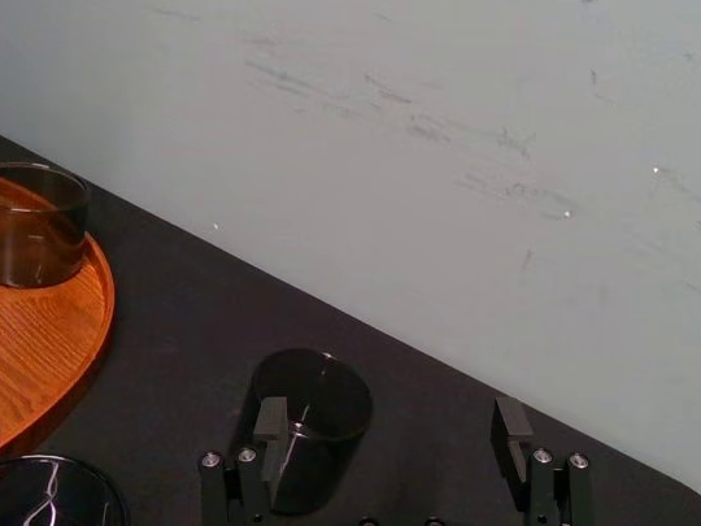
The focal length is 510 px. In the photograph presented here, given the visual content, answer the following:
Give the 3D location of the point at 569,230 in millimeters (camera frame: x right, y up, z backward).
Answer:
(167, 25, -383)

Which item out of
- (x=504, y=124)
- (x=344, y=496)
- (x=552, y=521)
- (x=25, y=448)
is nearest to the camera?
(x=552, y=521)

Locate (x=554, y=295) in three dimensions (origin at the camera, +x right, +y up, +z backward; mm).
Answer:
(164, -26, -402)

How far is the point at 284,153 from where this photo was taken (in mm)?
431

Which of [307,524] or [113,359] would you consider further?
[113,359]

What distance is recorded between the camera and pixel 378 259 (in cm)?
43.7

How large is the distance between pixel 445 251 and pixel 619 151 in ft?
0.48

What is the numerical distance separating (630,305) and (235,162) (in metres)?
0.34

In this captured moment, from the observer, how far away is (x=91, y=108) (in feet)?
1.57

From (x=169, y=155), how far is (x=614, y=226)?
14.96 inches

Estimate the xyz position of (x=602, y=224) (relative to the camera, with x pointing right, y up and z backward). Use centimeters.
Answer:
(18.9, 2.9, -37.4)

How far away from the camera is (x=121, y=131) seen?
47.7 centimetres

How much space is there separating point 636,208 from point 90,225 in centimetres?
43.4

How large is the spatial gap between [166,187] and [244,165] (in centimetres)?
8.7

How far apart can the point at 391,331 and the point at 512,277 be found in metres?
0.12

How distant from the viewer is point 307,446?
0.24 metres

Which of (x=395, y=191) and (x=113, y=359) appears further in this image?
(x=395, y=191)

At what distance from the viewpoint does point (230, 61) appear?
420mm

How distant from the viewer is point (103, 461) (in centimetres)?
25.9

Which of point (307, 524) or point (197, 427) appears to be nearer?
point (307, 524)

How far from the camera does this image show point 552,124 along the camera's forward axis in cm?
36.2

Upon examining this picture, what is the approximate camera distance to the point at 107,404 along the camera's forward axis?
288 mm

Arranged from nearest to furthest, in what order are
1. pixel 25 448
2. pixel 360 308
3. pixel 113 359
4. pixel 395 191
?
pixel 25 448
pixel 113 359
pixel 395 191
pixel 360 308
